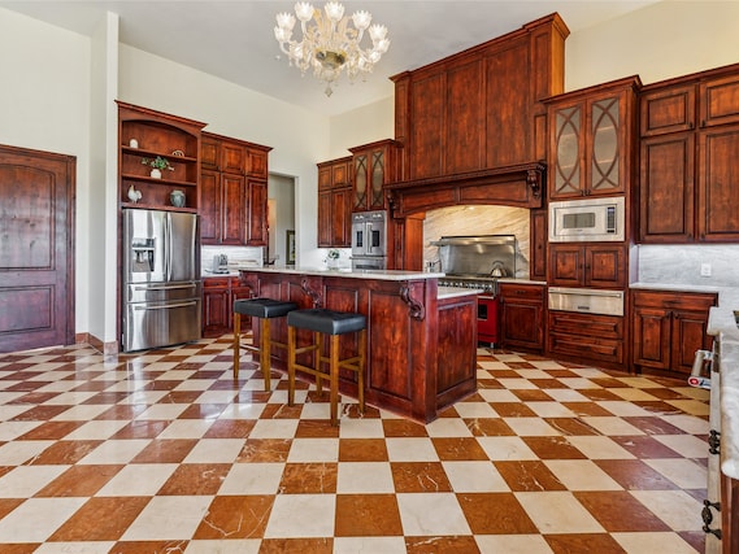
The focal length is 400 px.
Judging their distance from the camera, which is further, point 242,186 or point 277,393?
point 242,186

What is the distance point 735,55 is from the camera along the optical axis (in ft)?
12.8

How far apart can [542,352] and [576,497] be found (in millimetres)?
2866

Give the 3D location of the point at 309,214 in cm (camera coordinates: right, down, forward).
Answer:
(-117, -121, 771)

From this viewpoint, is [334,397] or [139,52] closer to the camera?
[334,397]

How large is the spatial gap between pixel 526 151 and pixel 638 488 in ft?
12.6

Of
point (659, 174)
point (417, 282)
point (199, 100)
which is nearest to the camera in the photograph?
point (417, 282)

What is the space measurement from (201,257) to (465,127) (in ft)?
13.7

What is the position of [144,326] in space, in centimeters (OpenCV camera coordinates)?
(-268, 59, 470)

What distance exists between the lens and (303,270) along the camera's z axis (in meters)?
3.58

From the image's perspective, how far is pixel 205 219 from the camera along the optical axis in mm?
5741

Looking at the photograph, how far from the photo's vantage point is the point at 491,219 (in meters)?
5.71

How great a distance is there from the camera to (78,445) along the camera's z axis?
2373 millimetres

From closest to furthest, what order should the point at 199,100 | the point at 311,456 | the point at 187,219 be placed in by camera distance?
the point at 311,456 → the point at 187,219 → the point at 199,100

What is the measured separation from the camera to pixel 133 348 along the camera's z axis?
4.62 m

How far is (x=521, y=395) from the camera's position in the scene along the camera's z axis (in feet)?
11.0

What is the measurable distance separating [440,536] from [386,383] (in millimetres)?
1383

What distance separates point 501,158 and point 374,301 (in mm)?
3052

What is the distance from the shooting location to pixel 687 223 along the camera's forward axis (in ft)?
13.0

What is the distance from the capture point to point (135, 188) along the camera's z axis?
518 cm

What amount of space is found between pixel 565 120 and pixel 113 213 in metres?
5.18

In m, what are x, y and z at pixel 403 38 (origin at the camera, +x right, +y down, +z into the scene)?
(0.42, -3.01, 5.04)

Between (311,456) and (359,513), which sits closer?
(359,513)
